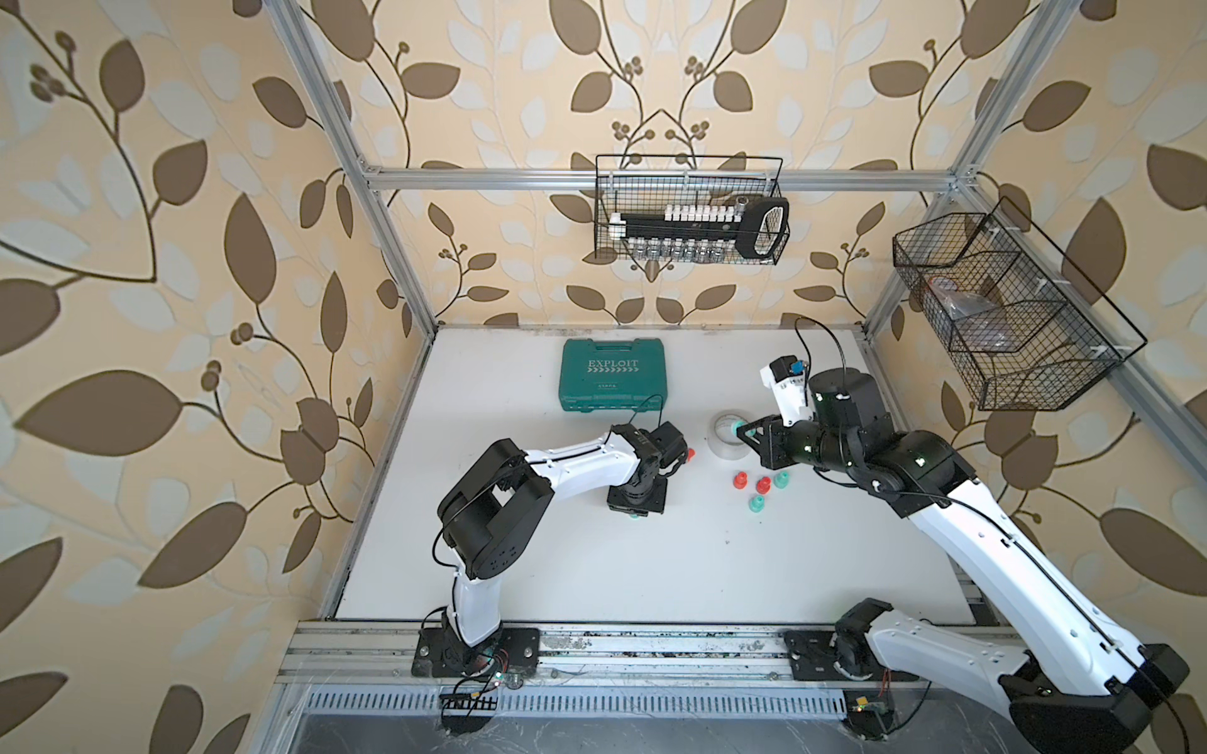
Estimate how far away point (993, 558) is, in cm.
42.1
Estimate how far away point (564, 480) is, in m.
0.526
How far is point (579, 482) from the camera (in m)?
0.563
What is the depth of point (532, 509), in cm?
48.3
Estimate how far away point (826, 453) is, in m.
0.557
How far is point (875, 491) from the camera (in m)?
0.483
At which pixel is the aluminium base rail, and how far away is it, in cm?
(802, 667), 74.5 cm
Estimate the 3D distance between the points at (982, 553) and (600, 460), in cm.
40.1
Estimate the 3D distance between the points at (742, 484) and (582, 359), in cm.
45.4
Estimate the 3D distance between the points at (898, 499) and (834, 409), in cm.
10.9
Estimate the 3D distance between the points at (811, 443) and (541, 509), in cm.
33.7
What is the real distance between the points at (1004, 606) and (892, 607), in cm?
25.6
